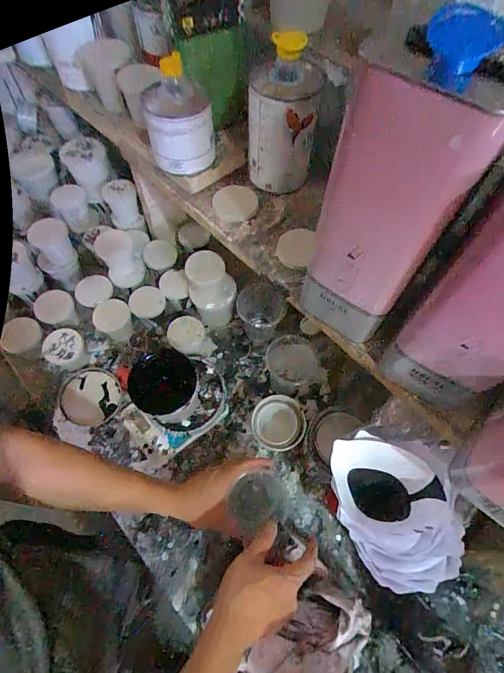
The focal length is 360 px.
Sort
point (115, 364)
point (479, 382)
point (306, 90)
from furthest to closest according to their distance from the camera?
point (115, 364) → point (306, 90) → point (479, 382)

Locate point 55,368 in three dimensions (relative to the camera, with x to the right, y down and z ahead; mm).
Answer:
(-374, 60, 676)

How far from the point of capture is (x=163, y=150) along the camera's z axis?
1.628ft

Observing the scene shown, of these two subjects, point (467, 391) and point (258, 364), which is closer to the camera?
point (467, 391)

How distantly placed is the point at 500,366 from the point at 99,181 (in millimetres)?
736

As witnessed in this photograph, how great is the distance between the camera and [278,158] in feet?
1.600

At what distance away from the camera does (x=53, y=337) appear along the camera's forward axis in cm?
65.6

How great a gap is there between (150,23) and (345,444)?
624mm

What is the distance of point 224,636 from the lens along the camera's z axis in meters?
0.360

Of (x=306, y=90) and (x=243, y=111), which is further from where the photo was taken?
(x=243, y=111)

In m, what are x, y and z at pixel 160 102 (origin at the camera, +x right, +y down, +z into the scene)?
(-0.115, -0.295, 0.450)

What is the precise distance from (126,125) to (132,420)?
0.502m

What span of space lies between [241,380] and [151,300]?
0.240 metres

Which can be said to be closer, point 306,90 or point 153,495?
point 306,90

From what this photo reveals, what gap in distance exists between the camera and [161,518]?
0.611 metres

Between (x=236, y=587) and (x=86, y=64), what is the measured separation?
770mm

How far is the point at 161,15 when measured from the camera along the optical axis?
1.488 feet

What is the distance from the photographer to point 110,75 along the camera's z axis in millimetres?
531

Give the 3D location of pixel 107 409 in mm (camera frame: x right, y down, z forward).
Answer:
(-273, 137, 671)

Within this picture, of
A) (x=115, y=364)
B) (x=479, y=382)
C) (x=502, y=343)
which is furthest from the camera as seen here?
(x=115, y=364)

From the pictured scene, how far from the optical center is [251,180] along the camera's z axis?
1.807 ft

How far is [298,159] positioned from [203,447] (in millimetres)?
505

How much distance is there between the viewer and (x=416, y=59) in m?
0.273
